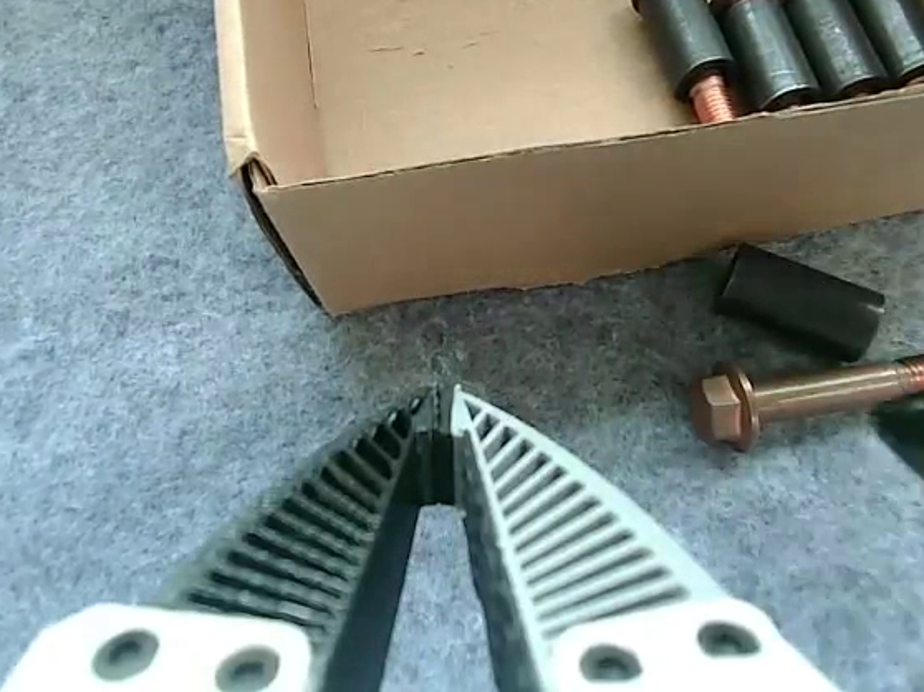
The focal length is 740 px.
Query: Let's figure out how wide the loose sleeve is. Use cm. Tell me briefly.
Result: About 1.7 cm, judging by the image.
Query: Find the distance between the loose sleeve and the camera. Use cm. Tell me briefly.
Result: Roughly 16.6 cm from the viewpoint.
